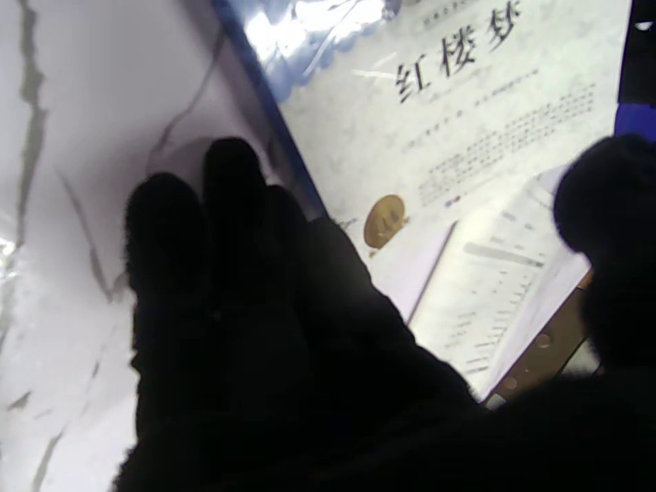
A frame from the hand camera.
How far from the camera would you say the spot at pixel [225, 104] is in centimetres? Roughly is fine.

11cm

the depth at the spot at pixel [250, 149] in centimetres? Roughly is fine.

11cm

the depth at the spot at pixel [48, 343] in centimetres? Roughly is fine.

10cm

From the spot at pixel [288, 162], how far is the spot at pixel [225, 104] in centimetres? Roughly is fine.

3cm

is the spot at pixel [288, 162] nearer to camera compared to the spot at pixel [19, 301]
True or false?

False

